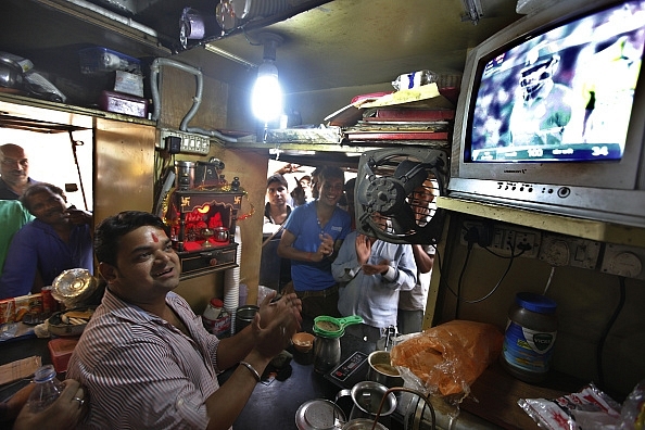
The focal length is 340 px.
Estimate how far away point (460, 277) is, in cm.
92.8
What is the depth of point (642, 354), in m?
0.720
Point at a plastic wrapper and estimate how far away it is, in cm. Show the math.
Location: (447, 357)
Endpoints: (401, 371), (503, 340)
Span in the image = sqrt((503 - 401)^2 + (371 - 340)^2) = 107 px
Real span ≈ 24.9 cm
Distance from the camera = focal length * real span / span in the image = 340 * 24.9 / 107 = 79.1 cm
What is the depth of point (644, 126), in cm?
47.2
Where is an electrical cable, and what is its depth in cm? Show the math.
Location: (607, 332)
Endpoints: (599, 387), (623, 277)
Span in the image = sqrt((623 - 599)^2 + (387 - 277)^2) = 113 px
Real span ≈ 25.2 cm
Distance from the camera = focal length * real span / span in the image = 340 * 25.2 / 113 = 75.8 cm
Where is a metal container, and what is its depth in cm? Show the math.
Location: (369, 400)
Endpoints: (336, 396), (395, 403)
Span in the image = sqrt((395 - 336)^2 + (403 - 396)^2) = 59 px
Real span ≈ 15.4 cm
Distance from the camera = focal length * real span / span in the image = 340 * 15.4 / 59 = 88.7 cm
